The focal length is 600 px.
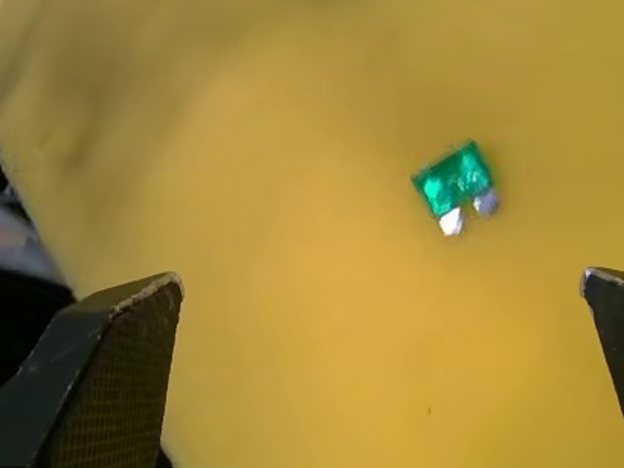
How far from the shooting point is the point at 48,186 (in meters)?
0.266

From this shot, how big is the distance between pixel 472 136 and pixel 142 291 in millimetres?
94

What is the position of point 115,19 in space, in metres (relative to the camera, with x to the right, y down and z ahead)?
(-0.086, -0.095, 0.267)

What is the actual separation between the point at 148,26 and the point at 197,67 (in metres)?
0.044

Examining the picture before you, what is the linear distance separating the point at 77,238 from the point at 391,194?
143 millimetres

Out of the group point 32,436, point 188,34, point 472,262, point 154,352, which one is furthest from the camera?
point 188,34

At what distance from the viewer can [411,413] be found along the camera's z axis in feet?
0.458

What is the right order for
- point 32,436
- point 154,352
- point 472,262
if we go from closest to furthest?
point 32,436, point 154,352, point 472,262

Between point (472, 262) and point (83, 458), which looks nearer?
point (83, 458)

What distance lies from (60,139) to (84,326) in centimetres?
22.0

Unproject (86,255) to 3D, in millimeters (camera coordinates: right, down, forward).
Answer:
(-88, 8, 236)

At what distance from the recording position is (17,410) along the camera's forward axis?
0.062m

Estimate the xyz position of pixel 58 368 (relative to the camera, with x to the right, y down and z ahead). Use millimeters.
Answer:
(-28, 15, 67)

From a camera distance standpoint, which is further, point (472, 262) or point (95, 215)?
point (95, 215)

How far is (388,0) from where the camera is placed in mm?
176

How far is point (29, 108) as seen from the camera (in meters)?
0.295

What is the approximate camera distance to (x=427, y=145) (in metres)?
0.156

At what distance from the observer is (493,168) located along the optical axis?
0.143m

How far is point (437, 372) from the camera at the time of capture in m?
0.138

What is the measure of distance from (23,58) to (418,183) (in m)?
0.252

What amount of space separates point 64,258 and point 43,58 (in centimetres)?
11.5

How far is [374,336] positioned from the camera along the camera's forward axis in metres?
0.151

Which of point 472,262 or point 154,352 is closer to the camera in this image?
point 154,352
